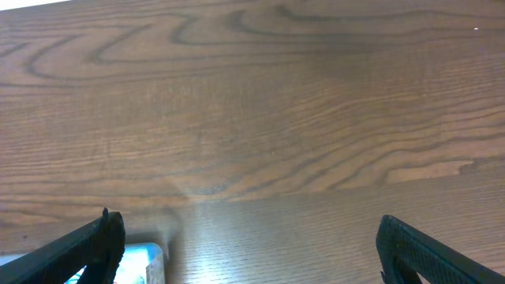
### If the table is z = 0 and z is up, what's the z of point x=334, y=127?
Roughly 0.0 centimetres.

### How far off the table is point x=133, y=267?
Roughly 4.0 centimetres.

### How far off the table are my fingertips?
Roughly 26.8 centimetres.

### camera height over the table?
Roughly 36.7 centimetres.

